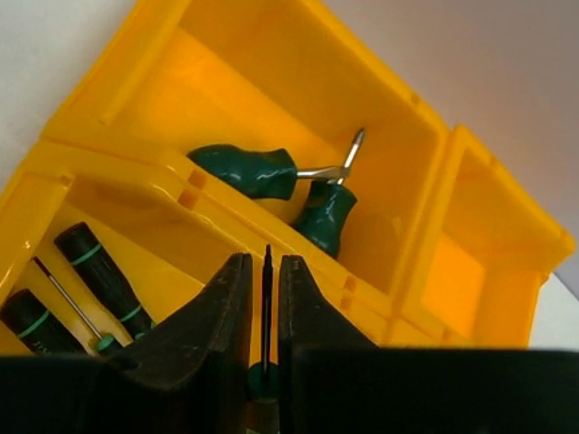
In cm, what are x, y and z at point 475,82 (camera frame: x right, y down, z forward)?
(12.2, -8.8, 34.0)

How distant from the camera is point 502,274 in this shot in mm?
398

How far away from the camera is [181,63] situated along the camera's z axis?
0.285 m

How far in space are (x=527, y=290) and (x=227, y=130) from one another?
25.0 cm

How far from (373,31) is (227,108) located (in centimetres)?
11.8

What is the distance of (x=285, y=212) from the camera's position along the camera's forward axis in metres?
0.302

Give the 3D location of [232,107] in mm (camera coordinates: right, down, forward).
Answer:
(-33, -63, 300)

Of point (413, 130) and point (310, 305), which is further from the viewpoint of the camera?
point (413, 130)

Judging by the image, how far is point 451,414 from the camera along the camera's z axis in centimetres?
3.2

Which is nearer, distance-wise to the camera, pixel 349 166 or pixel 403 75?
pixel 349 166

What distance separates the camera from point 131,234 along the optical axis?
243mm

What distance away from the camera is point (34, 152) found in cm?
20.7

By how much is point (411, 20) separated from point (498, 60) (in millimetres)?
59

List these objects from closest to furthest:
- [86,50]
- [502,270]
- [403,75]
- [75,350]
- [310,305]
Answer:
1. [310,305]
2. [75,350]
3. [86,50]
4. [403,75]
5. [502,270]

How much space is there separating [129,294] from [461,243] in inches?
9.81

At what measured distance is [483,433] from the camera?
31mm

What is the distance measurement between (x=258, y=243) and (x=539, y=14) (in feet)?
0.685

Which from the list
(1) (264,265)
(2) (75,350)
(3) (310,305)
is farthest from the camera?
(2) (75,350)

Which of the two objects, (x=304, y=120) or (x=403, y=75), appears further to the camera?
(x=403, y=75)

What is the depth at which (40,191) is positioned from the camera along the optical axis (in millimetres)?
199

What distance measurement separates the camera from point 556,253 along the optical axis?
357 mm

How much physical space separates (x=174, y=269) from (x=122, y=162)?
0.084 metres

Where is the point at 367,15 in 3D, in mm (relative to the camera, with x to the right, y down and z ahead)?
(50, -131, 336)
